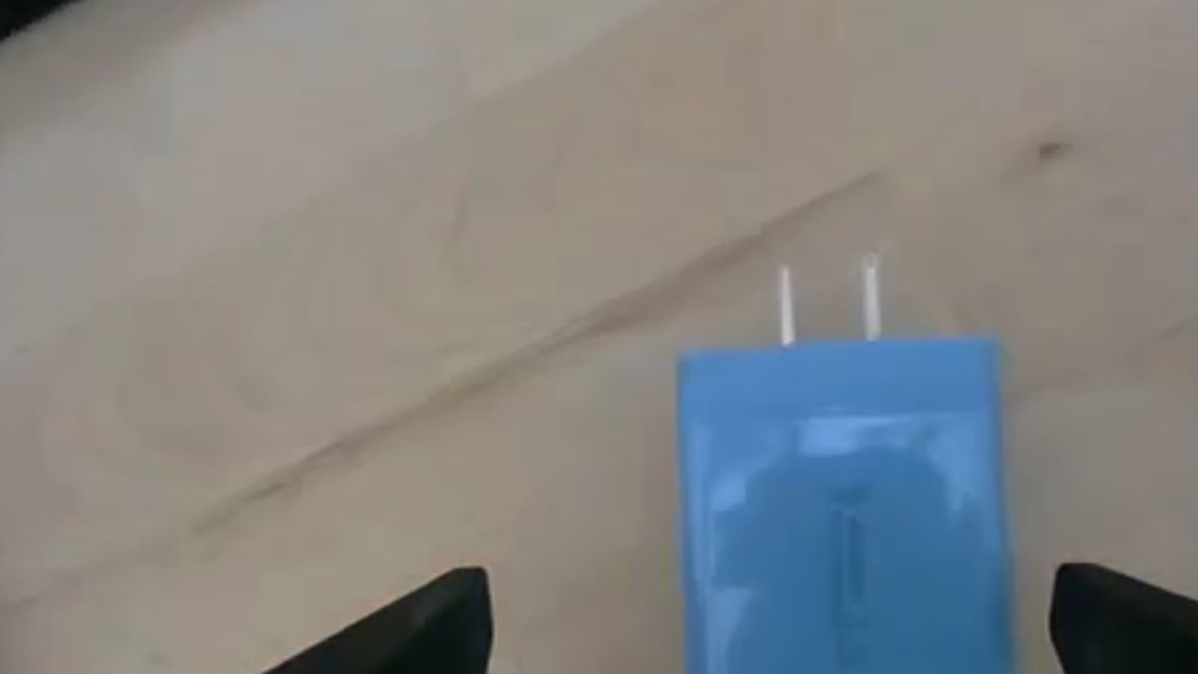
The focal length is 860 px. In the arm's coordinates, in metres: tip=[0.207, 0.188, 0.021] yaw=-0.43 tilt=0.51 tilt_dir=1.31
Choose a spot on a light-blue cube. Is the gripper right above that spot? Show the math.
Light-blue cube: pixel (842, 548)
Spot straight below the gripper: (769, 592)
Error right in the picture ≈ 0.010 m
Error up in the picture ≈ 0.006 m
Picture right, in the arm's axes = (cos(yaw), sin(yaw)) = (cos(-0.43), sin(-0.43)) = (0.909, -0.417)
Picture up, in the arm's axes = (-sin(yaw), cos(yaw)) = (0.417, 0.909)
Move = error right · picture right + error up · picture up = 0.010 · (0.909, -0.417) + 0.006 · (0.417, 0.909) = (0.012, 0.001) m
Target = tip + move = (0.207, 0.188) + (0.012, 0.001) = (0.219, 0.189) m
Distance to move = √(0.012² + 0.001²) = 0.012 m
Lined up (within 0.02 m)? 0.012 < 0.02, so yes
